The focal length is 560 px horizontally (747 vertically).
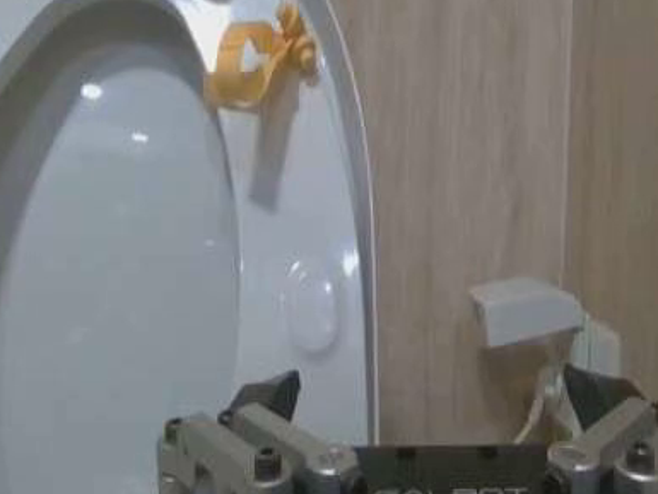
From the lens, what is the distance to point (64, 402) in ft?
1.371

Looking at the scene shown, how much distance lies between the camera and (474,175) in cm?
63.5

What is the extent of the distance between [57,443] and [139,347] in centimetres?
6.9

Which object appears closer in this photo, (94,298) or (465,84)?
(94,298)

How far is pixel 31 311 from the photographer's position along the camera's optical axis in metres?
0.426

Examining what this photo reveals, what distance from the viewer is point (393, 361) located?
62.6cm

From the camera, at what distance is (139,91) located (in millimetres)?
450

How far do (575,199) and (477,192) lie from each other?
123 millimetres

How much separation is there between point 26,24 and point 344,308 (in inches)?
10.76

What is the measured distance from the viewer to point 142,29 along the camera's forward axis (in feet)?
1.473

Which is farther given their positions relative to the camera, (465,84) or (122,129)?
(465,84)

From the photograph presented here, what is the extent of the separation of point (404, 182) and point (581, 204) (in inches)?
8.67

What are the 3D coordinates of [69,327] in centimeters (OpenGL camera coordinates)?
(-18.3, -4.3, -42.6)

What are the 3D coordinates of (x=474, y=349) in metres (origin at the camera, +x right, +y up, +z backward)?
(0.169, -0.090, -0.625)

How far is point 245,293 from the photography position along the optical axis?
0.366 m

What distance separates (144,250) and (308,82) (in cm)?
15.5

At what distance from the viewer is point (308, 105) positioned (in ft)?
1.310

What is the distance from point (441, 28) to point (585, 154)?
211mm

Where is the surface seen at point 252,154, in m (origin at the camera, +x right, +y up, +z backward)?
(-0.052, 0.048, -0.392)

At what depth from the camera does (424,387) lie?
62.2cm

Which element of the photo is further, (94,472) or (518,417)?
(518,417)
